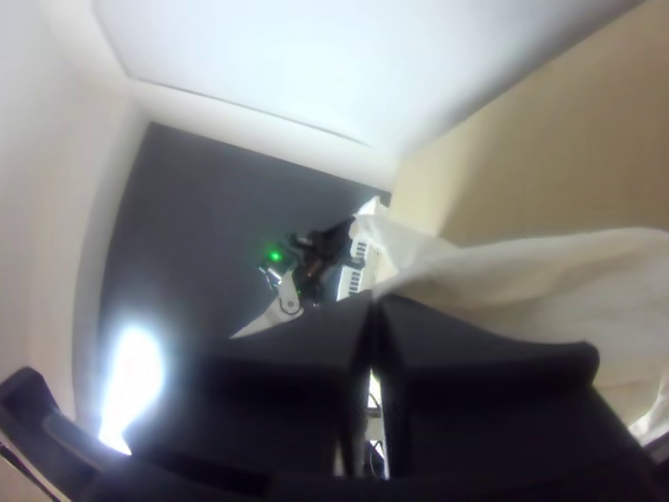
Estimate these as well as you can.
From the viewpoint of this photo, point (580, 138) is 0.29 metres away.
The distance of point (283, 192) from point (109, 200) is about 1.03 metres.
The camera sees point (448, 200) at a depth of 0.61 metres.
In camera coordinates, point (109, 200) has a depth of 1.40 metres.
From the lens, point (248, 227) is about 1.76 metres away.
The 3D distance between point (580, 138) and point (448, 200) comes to 0.33 metres.
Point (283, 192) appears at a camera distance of 1.81 metres.
